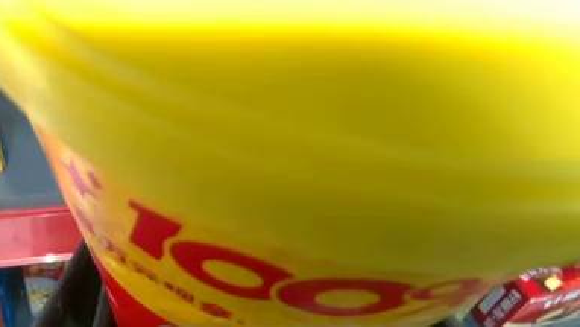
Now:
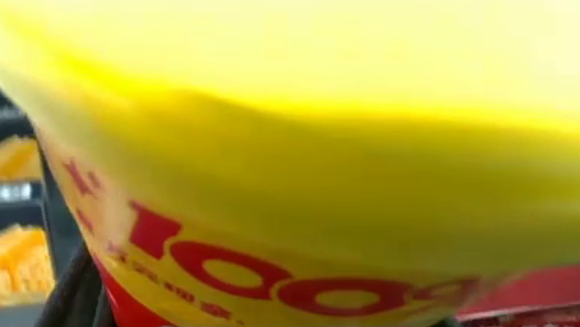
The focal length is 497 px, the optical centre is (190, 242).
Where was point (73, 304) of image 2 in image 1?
on the gripper
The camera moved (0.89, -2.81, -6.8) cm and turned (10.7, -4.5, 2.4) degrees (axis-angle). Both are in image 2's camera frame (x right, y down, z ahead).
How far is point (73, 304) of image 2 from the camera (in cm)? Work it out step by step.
Same point in image 1: it moves with the camera, so can't triangulate
Estimated depth ~ 9.2 cm
